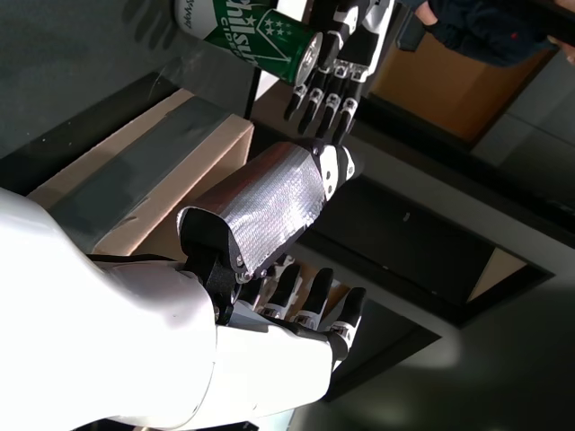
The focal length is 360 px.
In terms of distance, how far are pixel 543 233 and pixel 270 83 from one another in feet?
6.128

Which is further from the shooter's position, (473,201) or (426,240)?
(426,240)

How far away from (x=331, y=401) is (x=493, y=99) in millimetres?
3439

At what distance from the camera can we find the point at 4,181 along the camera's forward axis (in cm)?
24.1

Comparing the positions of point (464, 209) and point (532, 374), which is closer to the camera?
point (464, 209)

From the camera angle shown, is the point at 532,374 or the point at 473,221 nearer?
the point at 473,221

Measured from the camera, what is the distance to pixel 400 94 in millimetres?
2133

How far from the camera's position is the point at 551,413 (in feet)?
8.917

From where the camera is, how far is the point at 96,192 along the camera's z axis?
10.98 inches

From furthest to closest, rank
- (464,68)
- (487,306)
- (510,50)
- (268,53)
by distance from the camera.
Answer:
(487,306), (464,68), (510,50), (268,53)

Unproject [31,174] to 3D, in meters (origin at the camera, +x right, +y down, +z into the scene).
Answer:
(-0.193, -0.032, 0.261)

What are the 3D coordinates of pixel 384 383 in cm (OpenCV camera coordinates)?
(89.9, 159.6, 336.3)

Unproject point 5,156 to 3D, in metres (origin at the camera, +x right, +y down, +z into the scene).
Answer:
(-0.190, -0.041, 0.233)

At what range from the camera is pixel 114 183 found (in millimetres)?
289

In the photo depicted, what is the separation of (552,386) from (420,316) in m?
1.055

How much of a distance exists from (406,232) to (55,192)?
2.582 metres

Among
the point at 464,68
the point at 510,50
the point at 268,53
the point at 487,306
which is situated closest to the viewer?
the point at 268,53

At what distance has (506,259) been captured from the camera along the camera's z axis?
2.394m

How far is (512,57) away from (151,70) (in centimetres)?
151.6

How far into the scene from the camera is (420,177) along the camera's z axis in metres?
1.947

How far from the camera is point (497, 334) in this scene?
244.8cm

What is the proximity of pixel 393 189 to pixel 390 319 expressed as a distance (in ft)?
5.128

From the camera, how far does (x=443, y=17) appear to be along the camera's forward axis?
136.5 centimetres
